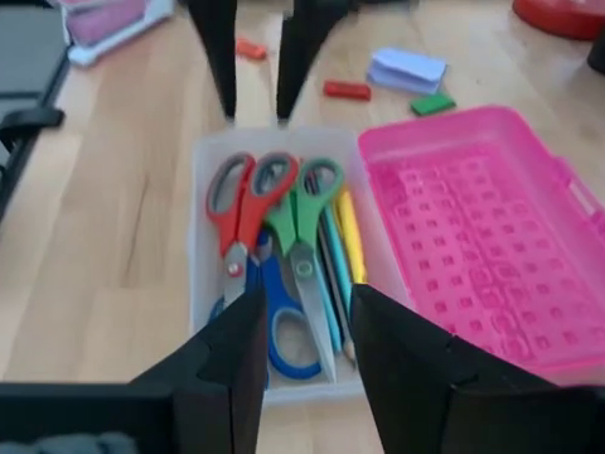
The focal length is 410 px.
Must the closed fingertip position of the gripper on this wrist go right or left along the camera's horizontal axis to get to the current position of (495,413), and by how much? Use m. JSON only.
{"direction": "right", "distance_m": 0.022}

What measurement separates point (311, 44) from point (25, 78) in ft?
6.949

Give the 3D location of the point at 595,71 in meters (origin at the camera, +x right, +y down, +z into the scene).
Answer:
(0.325, -0.173, 0.482)

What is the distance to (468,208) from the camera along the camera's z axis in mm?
334

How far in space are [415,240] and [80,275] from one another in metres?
0.248

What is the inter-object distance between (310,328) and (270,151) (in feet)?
0.546

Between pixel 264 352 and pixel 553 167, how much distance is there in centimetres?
30.2

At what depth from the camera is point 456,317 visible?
0.907ft

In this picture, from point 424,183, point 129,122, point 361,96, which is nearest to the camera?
point 424,183

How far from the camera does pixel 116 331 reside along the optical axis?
259mm

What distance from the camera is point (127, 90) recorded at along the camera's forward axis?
0.424 meters

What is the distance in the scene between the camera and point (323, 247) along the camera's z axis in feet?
0.968

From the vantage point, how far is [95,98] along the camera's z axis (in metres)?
0.413

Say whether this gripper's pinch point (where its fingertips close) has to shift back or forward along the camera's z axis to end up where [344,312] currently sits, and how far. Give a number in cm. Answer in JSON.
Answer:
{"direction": "forward", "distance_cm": 15.9}

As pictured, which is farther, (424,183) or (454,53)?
(454,53)

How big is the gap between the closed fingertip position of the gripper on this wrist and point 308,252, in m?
0.174

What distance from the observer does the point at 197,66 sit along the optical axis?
18.01 inches

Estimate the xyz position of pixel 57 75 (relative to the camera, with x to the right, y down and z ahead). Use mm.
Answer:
(-275, -170, 435)

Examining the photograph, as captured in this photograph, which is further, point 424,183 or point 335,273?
point 424,183

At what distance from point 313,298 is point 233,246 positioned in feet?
0.218

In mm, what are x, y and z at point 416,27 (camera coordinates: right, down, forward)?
(144, -255, 534)

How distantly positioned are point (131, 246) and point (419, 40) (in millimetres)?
420

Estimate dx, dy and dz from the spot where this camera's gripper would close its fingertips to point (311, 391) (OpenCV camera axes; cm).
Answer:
(0.3, 6.4, 9.7)

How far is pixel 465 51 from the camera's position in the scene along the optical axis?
0.500m

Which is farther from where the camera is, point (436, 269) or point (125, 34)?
point (125, 34)

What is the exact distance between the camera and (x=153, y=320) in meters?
0.265

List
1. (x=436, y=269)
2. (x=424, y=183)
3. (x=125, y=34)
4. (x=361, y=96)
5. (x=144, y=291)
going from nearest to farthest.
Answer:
(x=144, y=291) < (x=436, y=269) < (x=424, y=183) < (x=361, y=96) < (x=125, y=34)
